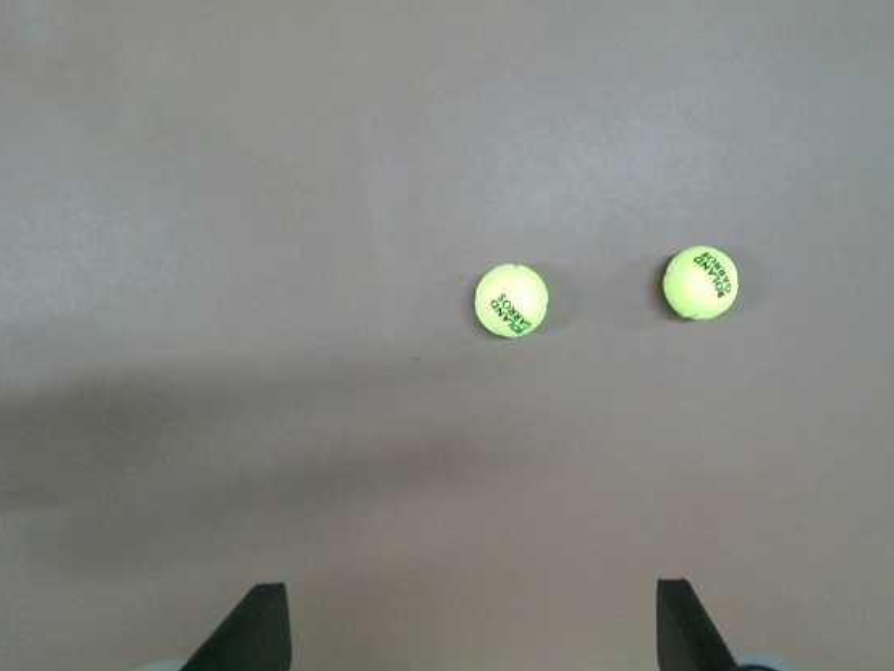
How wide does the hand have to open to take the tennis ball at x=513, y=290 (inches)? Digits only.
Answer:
2.6
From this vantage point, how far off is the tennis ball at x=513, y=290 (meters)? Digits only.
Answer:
0.564
